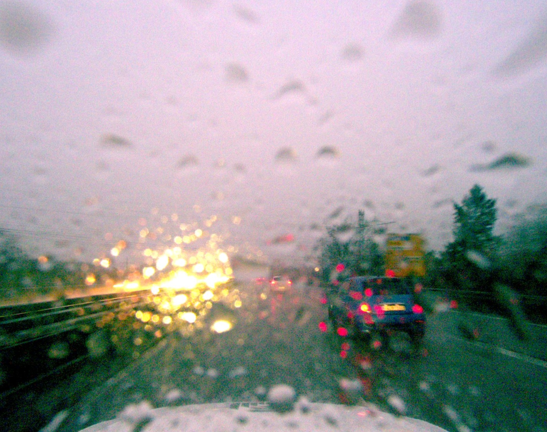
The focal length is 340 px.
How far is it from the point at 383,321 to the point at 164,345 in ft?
15.2

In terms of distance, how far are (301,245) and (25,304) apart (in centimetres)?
4943

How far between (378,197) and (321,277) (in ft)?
94.3

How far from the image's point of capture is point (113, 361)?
5.76 m

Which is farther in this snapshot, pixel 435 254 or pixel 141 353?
pixel 435 254

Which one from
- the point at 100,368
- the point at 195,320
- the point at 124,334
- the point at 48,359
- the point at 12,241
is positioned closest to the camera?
the point at 48,359

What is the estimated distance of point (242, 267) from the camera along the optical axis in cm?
5301

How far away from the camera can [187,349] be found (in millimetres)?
6669

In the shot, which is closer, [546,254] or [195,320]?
[195,320]

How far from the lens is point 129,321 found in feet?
24.7

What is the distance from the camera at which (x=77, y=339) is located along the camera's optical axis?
5.33m

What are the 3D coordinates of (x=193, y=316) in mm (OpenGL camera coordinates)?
(-3004, -3685, -12189)

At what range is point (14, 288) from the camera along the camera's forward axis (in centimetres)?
2380

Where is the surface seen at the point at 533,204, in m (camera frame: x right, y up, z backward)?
(21.74, 0.75, -30.78)

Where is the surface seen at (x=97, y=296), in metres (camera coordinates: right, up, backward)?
(-4.96, -2.19, -9.09)

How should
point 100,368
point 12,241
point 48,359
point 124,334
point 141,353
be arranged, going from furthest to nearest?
point 12,241
point 124,334
point 141,353
point 100,368
point 48,359

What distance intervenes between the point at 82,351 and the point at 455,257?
25847 millimetres

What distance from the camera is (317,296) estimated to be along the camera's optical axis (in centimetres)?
5318

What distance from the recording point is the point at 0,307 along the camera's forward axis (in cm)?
556

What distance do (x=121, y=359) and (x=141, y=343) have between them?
133 centimetres

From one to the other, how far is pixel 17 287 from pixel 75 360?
24.6 metres

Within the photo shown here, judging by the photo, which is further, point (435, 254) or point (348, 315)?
point (435, 254)

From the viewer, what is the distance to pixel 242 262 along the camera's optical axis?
175ft
